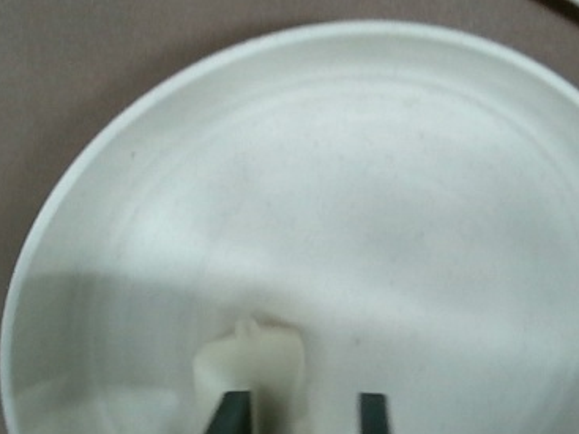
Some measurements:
### Give a pixel on the small cream bun, and its distance along the optical axis in centimetres.
(259, 373), 17.4 cm

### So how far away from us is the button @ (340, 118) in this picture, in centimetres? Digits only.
button not found

### What's the distance from my viewpoint to the spot at pixel (18, 49), in centimetres? Digits only.
16.4

### Point to the plate.
(464, 232)

